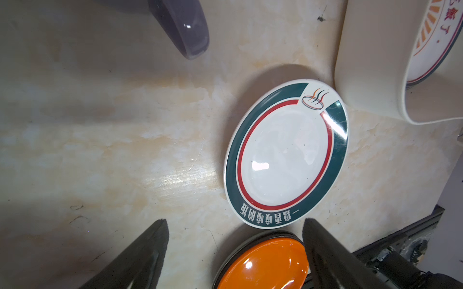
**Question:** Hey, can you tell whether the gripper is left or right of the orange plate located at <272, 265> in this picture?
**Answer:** Left.

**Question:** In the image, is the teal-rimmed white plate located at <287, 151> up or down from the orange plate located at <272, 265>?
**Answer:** Up.

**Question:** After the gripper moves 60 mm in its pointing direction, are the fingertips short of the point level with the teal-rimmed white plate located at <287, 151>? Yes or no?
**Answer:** Yes.

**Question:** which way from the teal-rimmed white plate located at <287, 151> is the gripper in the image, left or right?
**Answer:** Left.

